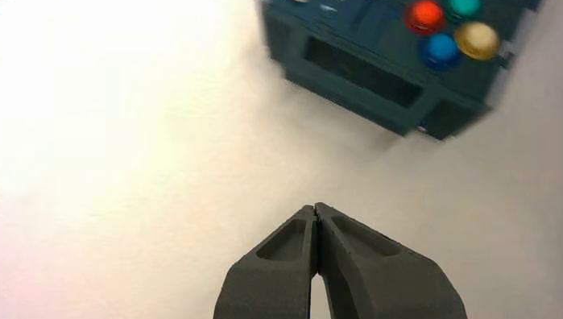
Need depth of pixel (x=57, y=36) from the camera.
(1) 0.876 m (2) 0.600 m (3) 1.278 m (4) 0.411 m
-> 4
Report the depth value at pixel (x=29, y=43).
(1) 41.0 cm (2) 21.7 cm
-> 1
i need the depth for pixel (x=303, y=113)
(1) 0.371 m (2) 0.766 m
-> 1
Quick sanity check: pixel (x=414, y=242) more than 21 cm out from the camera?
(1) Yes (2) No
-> 1
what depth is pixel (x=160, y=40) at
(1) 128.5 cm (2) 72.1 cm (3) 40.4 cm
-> 3
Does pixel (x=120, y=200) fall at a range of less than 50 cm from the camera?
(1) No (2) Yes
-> 2
